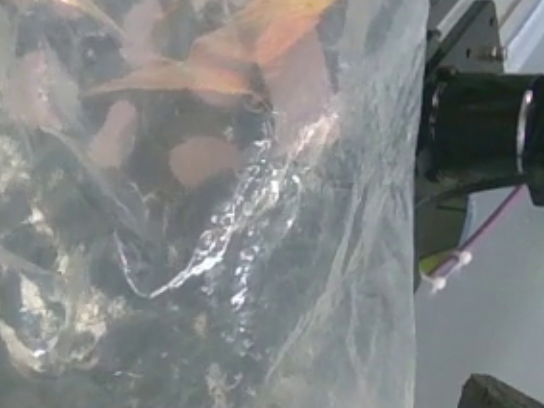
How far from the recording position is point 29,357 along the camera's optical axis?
26.0 centimetres

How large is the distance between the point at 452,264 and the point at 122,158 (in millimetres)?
333

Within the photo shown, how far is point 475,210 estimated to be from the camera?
0.588m

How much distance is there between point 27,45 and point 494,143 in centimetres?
27.9

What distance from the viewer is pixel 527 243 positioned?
692mm

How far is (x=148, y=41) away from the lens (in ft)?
0.951

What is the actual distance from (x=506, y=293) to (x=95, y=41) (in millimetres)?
475

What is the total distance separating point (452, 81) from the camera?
0.486m

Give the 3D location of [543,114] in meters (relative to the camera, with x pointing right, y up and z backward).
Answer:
(0.138, 0.044, -0.438)

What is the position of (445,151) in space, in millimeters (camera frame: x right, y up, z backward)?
(97, 29, -480)

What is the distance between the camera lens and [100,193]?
0.281m

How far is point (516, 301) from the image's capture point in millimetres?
692

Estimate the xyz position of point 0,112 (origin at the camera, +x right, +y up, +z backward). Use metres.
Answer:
(-0.084, 0.028, -0.257)

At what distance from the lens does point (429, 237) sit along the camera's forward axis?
53.2cm

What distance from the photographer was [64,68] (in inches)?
10.70

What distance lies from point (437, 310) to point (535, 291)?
0.207 metres
